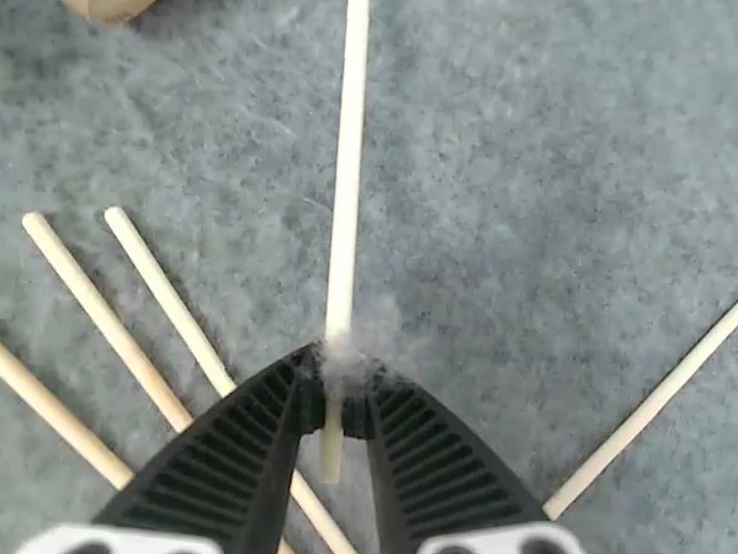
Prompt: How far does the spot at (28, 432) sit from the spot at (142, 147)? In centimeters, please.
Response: Roughly 8.8 centimeters.

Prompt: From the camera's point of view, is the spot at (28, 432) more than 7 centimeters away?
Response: Yes.

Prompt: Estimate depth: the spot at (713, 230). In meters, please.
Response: It's about 0.218 meters away.

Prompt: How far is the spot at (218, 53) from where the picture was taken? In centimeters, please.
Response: About 17.4 centimeters.

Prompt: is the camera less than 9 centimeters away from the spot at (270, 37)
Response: No.

